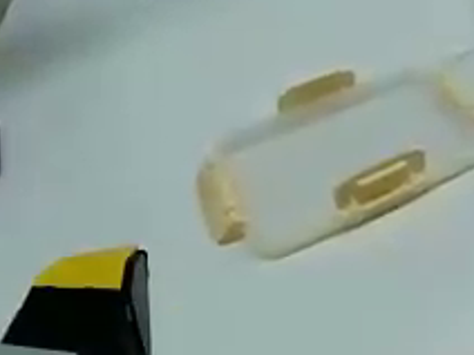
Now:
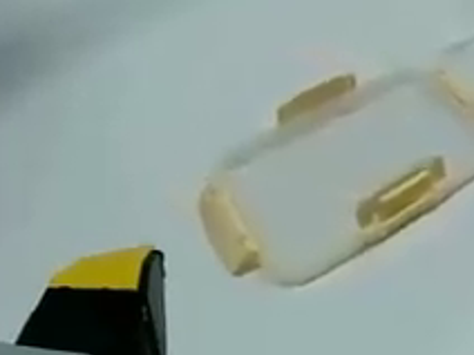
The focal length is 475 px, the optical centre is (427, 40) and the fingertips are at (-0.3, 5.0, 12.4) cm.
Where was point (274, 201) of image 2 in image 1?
[265, 182]
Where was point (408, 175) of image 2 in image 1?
[386, 163]
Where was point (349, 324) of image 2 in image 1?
[318, 297]
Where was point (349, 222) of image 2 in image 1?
[330, 203]
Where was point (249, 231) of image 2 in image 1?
[237, 203]
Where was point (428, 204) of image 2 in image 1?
[409, 194]
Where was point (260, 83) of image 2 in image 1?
[268, 76]
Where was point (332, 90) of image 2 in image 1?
[331, 84]
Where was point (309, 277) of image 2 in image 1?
[289, 251]
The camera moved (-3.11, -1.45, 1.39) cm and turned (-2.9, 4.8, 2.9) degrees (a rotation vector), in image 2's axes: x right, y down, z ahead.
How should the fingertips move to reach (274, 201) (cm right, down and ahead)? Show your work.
Match in image 1: (265, 182)
Lens distortion: large, but it mostly cancels out here
Corrected for the turn = (265, 182) rotated by (2.9, -4.8, -2.9) degrees = (229, 169)
Shift in x = 229 − 274 = -45 px
Pixels from centre = 229 − 427 = -198 px
Depth = (focal length × move right − pixels from centre × move ahead) / shift = (475 × (-3.11) − (-198) × 1.39) / (-45) = (-1477.25 − (-275.22)) / (-45) = -1202.03 / (-45) = 26.7 cm
Right of the camera ≈ -9.3 cm
Down from the camera ≈ 9.8 cm
Offset = (right, down, depth) − fingertips = (-9.3, 9.8, 26.7) − (-0.3, 5.0, 12.4) = (-9.0, 4.8, 14.3) cm
If I closed now, would that point be between the fingertips? no
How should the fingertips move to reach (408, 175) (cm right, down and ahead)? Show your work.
Match in image 1: (386, 163)
Lens distortion: small
Corrected for the turn = (386, 163) rotated by (2.9, -4.8, -2.9) degrees = (352, 142)
Shift in x = 352 − 408 = -56 px
Pixels from centre = 352 − 427 = -75 px
Depth = (focal length × move right − pixels from centre × move ahead) / shift = (475 × (-3.11) − (-75) × 1.39) / (-56) = (-1477.25 − (-104.25)) / (-56) = -1373 / (-56) = 24.5 cm
Right of the camera ≈ -1.1 cm
Down from the camera ≈ 7.2 cm
Offset = (right, down, depth) − fingertips = (-1.1, 7.2, 24.5) − (-0.3, 5.0, 12.4) = (-0.8, 2.2, 12.1) cm
If I closed now, would that point be between the fingertips? no
